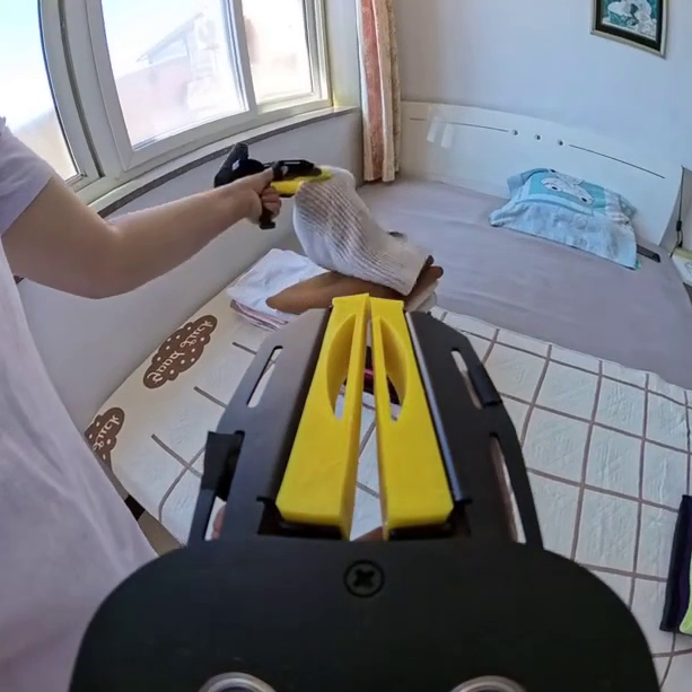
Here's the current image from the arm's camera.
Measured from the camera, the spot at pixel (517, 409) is 792mm away.
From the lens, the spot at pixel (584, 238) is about 1402mm away.
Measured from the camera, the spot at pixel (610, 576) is 426mm away.
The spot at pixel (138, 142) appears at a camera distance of 1036mm.
